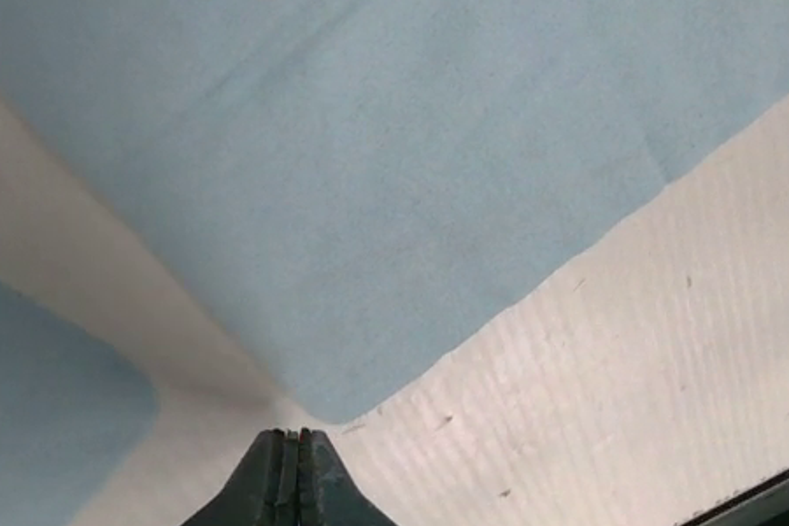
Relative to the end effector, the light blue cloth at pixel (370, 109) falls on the right.
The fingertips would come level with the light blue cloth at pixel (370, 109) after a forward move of 3.8 centimeters.
